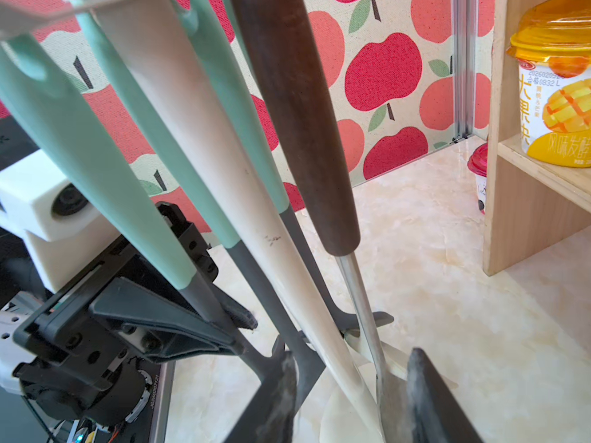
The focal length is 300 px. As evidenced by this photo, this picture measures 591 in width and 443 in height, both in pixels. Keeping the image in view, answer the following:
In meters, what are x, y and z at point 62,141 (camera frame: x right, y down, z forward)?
(-0.073, -0.025, 0.110)

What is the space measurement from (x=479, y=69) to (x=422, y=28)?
6.26 inches

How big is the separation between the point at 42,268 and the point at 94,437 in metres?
0.385

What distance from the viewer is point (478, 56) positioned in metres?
0.571

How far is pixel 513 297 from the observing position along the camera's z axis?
371 mm

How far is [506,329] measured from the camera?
1.145ft

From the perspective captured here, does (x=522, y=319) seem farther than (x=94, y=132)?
Yes

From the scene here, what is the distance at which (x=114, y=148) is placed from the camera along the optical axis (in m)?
0.122

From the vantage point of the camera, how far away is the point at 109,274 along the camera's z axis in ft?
0.655

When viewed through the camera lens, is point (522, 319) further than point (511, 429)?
Yes

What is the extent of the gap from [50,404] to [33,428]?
201 mm

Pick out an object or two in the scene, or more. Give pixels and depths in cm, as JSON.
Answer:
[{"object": "white pole", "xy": [207, 148], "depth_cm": 10.6}, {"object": "dark wooden-handled spatula", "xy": [289, 101], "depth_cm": 9.1}]

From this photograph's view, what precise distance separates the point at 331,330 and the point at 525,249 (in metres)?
0.379

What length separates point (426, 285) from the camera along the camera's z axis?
435mm

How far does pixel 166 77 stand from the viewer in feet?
0.299

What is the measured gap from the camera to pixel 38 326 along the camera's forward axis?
0.190m

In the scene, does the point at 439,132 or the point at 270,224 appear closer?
the point at 270,224

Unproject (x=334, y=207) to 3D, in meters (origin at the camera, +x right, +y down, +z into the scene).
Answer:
(0.016, -0.005, 0.116)
